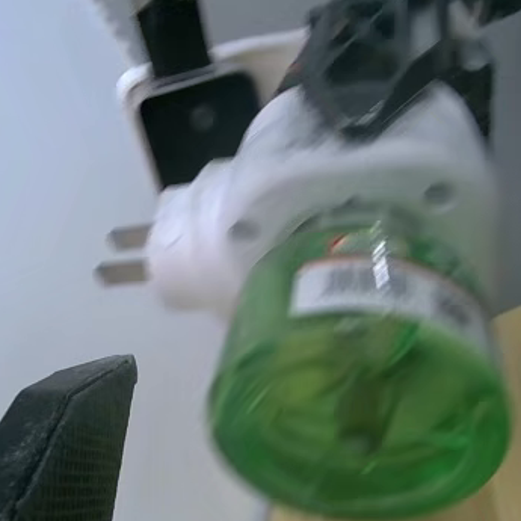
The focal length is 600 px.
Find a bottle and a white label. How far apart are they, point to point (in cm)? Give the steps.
Bottle: pixel (357, 397), depth ≈ 9.2 cm
White label: pixel (397, 287), depth ≈ 8.9 cm
Gap across the image ≈ 1.8 cm
Depth gap = 9.2 - 8.9 = 0.3 cm
Straight-line distance = sqrt(gap across the image^2 + depth gap^2) = sqrt(1.8^2 + 0.3^2) = 1.8 cm
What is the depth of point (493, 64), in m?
0.153
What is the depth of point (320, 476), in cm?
9.8
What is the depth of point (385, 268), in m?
0.092
